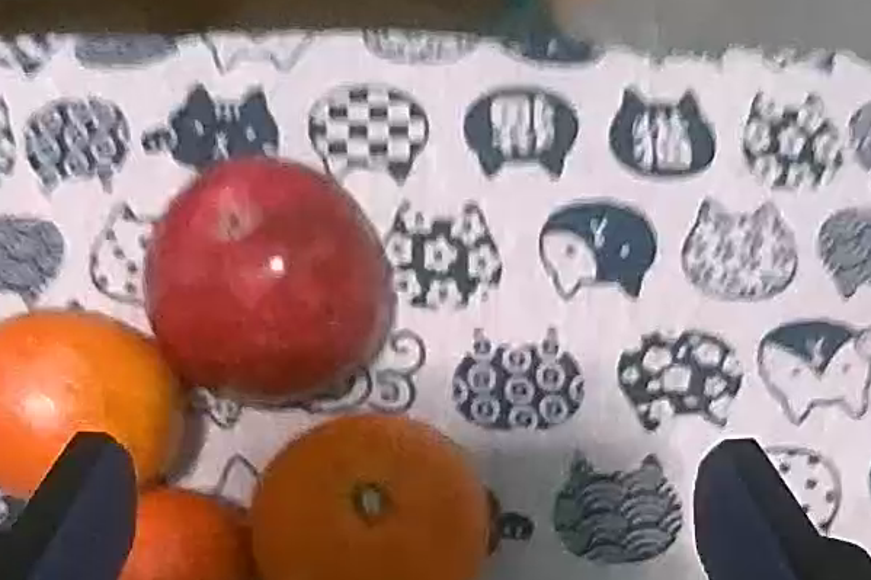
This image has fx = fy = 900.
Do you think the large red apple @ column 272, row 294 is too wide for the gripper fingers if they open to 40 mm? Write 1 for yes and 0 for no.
1

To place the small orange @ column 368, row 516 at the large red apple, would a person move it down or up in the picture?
up

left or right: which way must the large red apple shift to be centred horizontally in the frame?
right

